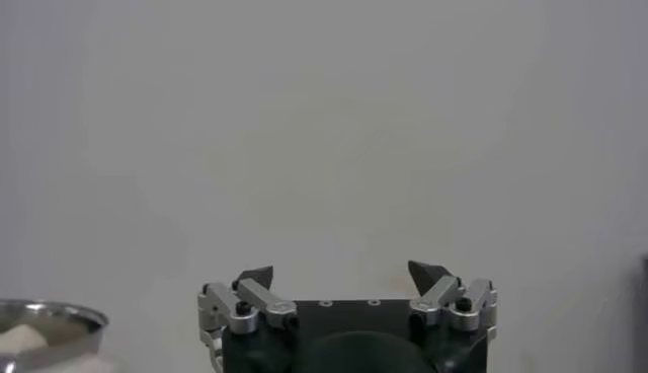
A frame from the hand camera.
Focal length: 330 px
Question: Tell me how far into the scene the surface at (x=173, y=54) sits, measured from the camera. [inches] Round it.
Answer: The surface at (x=173, y=54) sits about 27 in away.

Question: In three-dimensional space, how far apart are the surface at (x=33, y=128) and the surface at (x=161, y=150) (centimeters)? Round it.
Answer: Close to 31 cm.

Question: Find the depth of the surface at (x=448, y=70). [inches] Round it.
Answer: Around 23 in.

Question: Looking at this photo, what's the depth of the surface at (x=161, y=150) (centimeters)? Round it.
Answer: Around 67 cm.

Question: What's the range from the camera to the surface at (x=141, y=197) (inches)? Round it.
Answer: Roughly 26 in.

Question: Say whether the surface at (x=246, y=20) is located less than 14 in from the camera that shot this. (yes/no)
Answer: no

